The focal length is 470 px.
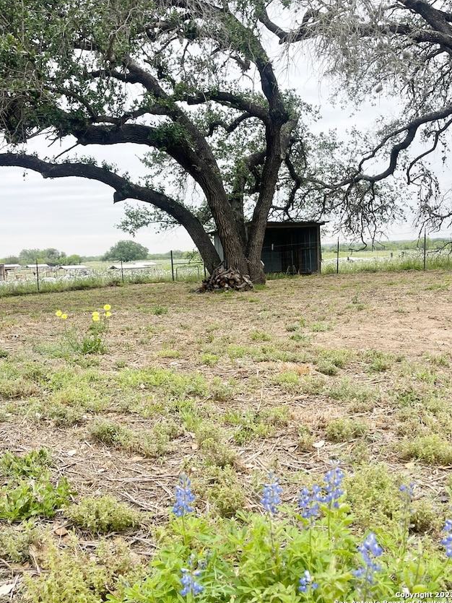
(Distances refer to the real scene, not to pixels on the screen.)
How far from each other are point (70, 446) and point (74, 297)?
11.0 m

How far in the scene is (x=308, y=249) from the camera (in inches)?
808

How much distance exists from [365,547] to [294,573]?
0.27 m

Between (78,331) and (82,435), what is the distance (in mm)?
3828

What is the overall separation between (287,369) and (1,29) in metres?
8.20

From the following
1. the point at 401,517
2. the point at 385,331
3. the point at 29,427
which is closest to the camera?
the point at 401,517

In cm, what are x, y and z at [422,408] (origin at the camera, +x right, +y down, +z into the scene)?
(135, 73, 321)

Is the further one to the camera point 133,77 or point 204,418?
point 133,77

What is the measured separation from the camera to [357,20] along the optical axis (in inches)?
359

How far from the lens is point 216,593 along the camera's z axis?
1.38 metres

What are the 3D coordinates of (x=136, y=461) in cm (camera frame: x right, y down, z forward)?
(-52, 93, 271)

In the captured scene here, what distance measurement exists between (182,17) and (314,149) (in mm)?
7498

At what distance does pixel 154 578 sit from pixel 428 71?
11.1 m

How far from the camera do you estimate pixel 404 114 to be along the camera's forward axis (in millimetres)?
15692

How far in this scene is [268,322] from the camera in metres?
7.08

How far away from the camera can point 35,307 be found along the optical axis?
10.5 m

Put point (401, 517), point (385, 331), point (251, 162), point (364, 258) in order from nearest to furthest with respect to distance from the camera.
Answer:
point (401, 517)
point (385, 331)
point (251, 162)
point (364, 258)

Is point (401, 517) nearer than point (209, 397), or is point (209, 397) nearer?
point (401, 517)

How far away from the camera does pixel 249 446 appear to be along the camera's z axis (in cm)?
281

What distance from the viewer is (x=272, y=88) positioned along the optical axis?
12.7m

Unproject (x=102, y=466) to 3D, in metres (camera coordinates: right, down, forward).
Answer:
(-0.70, 0.94, 2.65)

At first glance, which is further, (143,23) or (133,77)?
(133,77)

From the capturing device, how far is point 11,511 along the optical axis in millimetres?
2134
